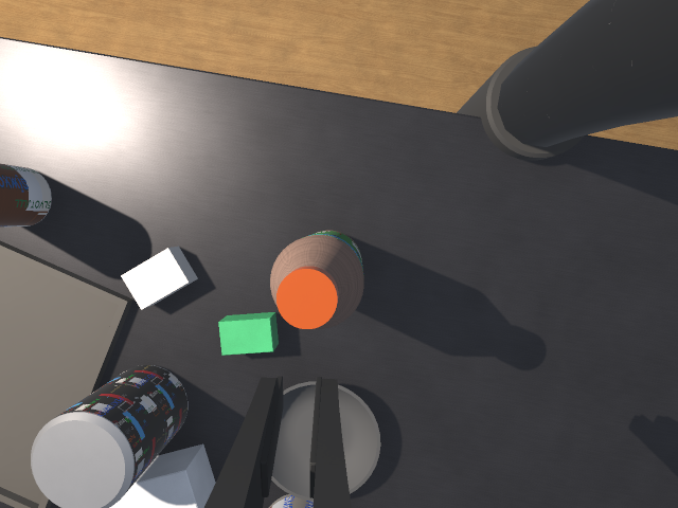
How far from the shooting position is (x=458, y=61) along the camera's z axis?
3.673 feet

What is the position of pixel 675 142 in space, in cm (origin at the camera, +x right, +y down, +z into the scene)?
(82.3, -27.3, 111.4)

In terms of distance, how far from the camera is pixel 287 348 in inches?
16.33

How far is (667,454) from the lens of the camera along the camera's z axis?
40.8 cm

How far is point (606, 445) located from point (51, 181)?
1.819 ft

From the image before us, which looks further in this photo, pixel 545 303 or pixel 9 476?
pixel 9 476

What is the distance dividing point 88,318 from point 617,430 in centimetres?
48.9

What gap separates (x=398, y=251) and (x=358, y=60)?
2.848 ft

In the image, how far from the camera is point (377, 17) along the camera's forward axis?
1.119 meters

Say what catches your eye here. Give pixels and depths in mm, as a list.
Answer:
- block (248, 333): 388 mm
- bowl (299, 439): 417 mm
- tray (47, 357): 421 mm
- bottle (313, 285): 222 mm
- can (108, 438): 312 mm
- box (173, 482): 381 mm

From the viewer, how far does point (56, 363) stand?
422 millimetres

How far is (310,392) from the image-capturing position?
407mm

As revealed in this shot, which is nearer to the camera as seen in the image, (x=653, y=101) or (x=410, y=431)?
(x=653, y=101)

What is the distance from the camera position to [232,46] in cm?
113.8

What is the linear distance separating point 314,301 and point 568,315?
0.282 metres

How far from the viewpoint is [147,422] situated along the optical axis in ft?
1.134

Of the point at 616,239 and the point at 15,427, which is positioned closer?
the point at 616,239

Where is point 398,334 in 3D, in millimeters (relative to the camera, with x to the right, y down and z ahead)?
(54, 73, 410)
